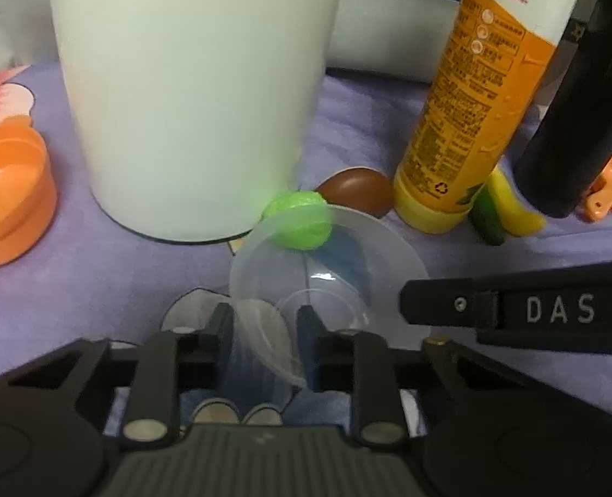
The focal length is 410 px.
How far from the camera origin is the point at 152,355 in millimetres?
87

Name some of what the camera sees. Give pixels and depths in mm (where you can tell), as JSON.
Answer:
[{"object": "orange detergent bottle", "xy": [493, 63], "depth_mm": 159}, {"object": "black flask", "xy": [597, 85], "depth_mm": 209}, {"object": "green toy", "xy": [298, 219], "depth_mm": 186}, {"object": "white jug", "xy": [194, 47], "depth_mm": 133}, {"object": "clear plastic bowl", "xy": [330, 270]}]

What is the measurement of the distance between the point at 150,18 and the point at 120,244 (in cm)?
13.3

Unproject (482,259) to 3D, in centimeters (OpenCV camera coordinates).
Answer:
(11.7, 0.9, 24.9)

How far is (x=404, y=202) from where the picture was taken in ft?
0.82

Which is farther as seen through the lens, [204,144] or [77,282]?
[77,282]

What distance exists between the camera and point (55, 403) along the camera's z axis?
61mm

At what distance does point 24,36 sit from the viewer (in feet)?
0.79

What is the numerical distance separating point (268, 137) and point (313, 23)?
0.195 ft

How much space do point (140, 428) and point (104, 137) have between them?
6.00 inches

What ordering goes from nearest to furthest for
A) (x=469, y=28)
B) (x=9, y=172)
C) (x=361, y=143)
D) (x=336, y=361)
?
(x=336, y=361), (x=469, y=28), (x=9, y=172), (x=361, y=143)

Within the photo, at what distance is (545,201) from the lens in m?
0.29

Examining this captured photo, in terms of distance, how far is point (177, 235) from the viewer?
0.21 metres

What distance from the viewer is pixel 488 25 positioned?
0.15 m

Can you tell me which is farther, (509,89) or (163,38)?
(509,89)

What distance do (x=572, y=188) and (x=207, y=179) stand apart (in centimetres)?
27.6

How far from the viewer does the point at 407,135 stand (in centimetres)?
30.8

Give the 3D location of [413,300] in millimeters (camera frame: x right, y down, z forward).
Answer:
(39, 19, 140)
